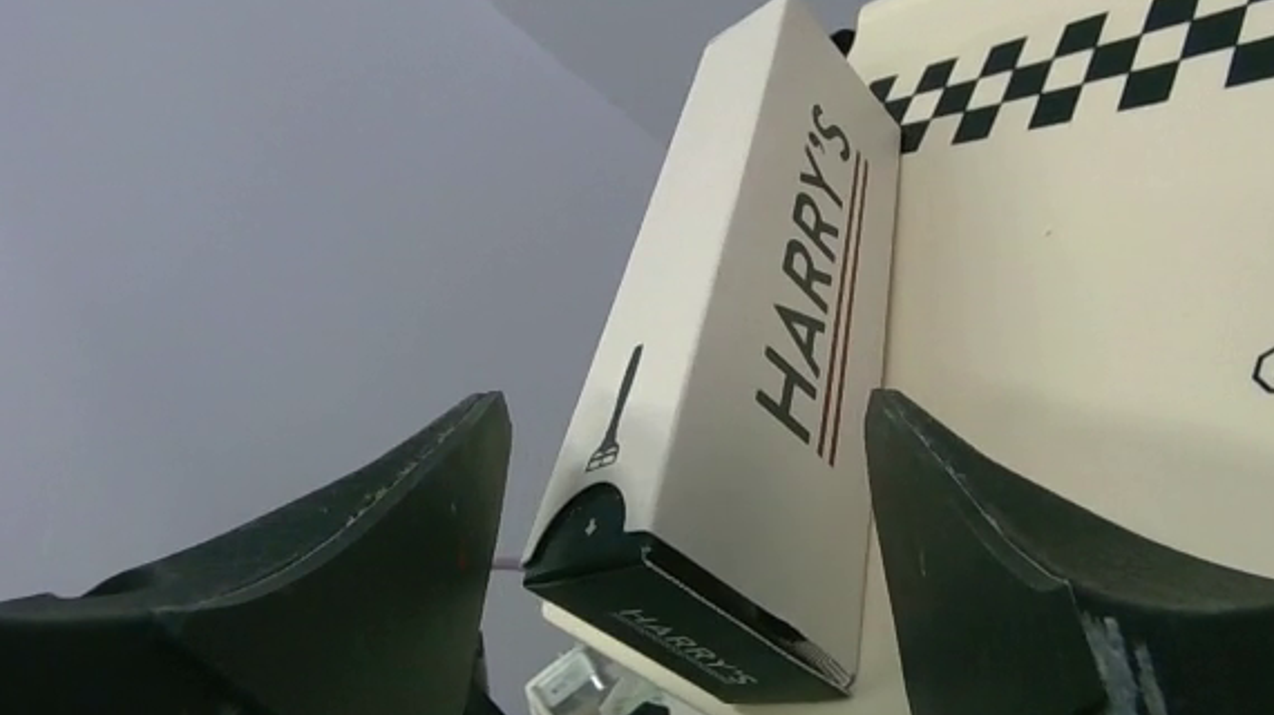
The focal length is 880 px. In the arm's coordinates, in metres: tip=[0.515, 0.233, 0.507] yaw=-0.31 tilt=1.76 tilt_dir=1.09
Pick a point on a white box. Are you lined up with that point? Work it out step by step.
White box: pixel (702, 521)
Where the gripper would land if lowered vertically: (702, 426)
Error right in the picture ≈ -0.003 m
Error up in the picture ≈ -0.017 m
Picture right, in the arm's axes = (cos(yaw), sin(yaw)) = (cos(-0.31), sin(-0.31)) = (0.952, -0.305)
Picture up, in the arm's axes = (-sin(yaw), cos(yaw)) = (0.305, 0.952)
Move = error right * picture right + error up * picture up = -0.003 * (0.952, -0.305) + (-0.017) * (0.305, 0.952) = (-0.008, -0.015) m
Goal = tip + move = (0.515, 0.233) + (-0.008, -0.015) = (0.507, 0.218) m
Distance to move = sqrt((-0.008)^2 + (-0.015)^2) = 0.017 m
Lined up (within 0.02 m)? 0.017 < 0.02, so yes
